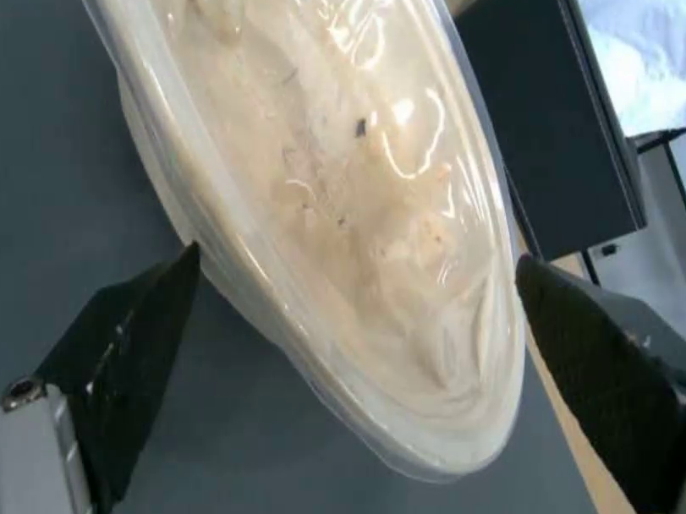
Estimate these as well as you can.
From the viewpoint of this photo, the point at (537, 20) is 12.8 in away.
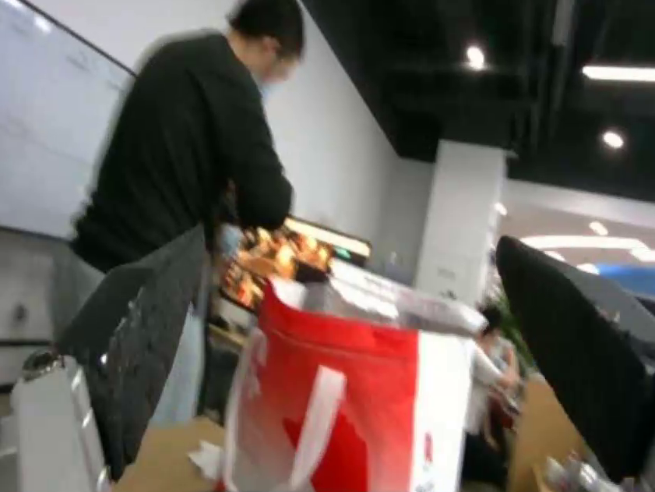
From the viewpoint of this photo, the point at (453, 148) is 218.5 in away.
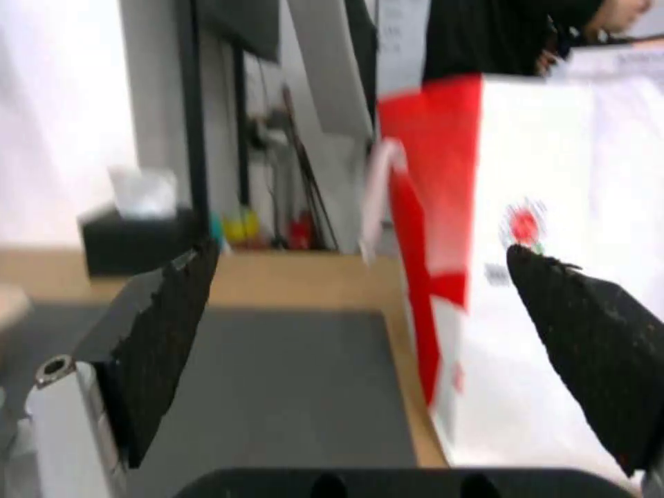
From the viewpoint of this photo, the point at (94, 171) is 31.3 in away.
